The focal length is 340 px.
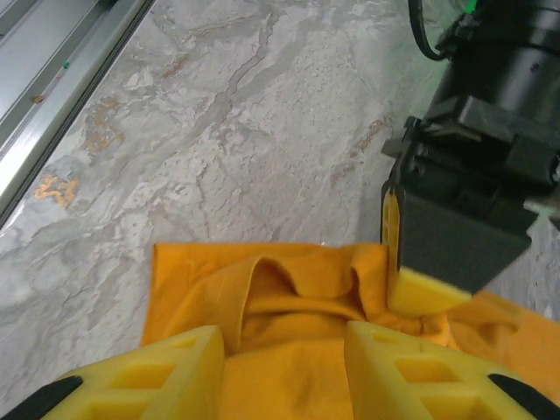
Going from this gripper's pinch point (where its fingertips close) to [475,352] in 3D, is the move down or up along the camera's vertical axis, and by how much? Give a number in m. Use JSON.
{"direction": "down", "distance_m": 0.065}

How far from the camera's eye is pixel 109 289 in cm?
16.5

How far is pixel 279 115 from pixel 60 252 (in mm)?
167

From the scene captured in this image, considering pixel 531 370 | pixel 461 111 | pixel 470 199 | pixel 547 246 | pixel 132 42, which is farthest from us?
pixel 547 246

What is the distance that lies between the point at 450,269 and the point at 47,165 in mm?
198

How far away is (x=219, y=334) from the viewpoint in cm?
8.8

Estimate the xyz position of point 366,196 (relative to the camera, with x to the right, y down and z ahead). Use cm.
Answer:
(6.8, -1.1, 27.2)

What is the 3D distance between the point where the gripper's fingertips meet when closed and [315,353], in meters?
0.07

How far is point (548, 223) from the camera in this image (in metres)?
0.41

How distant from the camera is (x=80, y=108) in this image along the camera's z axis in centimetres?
18.7

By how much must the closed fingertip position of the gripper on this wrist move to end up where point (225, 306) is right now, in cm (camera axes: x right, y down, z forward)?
(-2.6, 0.7, 5.8)

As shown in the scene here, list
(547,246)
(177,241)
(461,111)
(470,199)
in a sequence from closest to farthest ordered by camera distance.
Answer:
(461,111), (470,199), (177,241), (547,246)

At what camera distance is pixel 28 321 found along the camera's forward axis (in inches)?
5.76

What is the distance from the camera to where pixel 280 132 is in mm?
250

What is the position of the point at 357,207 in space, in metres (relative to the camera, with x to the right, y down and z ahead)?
(0.059, -0.002, 0.264)

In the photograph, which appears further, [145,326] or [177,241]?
[177,241]

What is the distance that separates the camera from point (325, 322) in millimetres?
183

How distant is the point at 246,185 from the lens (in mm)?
222

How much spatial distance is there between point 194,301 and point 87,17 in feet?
0.61

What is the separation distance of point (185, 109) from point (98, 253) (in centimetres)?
10.3

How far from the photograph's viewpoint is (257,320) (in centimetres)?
17.5

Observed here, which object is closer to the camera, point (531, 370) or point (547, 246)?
point (531, 370)

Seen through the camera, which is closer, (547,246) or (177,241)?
(177,241)

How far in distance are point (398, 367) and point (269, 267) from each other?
10.3cm

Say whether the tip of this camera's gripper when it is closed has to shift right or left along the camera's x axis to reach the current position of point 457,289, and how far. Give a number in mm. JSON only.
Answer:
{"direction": "right", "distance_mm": 77}

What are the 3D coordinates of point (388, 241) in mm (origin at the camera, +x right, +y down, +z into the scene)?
(55, 16, 174)

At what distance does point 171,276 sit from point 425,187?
0.13 metres
